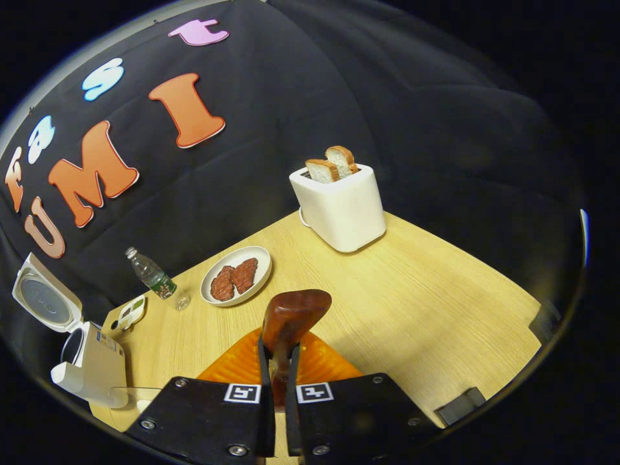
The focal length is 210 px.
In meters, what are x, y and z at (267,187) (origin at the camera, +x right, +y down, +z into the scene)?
(-0.137, -0.170, 0.665)

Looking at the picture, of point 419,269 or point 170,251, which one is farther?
point 170,251

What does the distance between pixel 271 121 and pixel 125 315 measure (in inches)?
36.54

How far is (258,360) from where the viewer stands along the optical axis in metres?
0.087

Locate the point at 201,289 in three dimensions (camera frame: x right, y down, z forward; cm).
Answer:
(-26.2, 16.1, 44.3)

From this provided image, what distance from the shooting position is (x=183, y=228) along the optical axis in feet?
1.972

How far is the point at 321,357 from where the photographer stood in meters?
0.094

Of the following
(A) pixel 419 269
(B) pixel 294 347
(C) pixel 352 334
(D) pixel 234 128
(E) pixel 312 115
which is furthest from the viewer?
(E) pixel 312 115

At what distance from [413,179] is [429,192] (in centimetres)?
8.3

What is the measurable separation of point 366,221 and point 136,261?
1.693 feet

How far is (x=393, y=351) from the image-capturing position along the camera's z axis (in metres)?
0.213

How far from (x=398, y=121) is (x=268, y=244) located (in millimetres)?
634

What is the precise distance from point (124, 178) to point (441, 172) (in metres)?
1.025

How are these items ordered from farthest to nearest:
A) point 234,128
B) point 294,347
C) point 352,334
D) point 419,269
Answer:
point 234,128 → point 419,269 → point 352,334 → point 294,347

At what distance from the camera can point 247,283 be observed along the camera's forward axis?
0.420 meters

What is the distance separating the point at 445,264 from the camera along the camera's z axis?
0.972 ft

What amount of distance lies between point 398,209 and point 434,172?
278 millimetres

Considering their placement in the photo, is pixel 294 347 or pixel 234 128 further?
pixel 234 128

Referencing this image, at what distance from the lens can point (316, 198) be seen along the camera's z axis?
37.1 cm

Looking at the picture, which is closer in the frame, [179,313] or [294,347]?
[294,347]

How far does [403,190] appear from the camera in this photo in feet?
2.463

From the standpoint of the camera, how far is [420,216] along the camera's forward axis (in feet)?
2.471

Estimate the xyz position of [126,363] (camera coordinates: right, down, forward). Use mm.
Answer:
(-470, 410, 272)
